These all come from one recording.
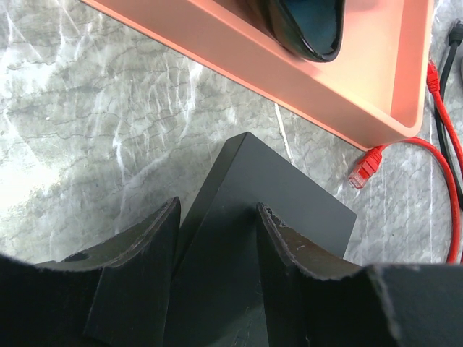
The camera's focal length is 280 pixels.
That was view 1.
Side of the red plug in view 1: right.
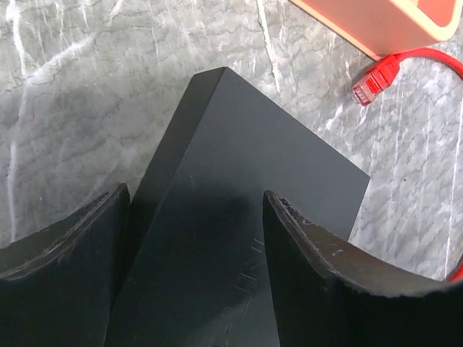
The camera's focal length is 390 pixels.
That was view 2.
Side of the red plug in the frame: right.
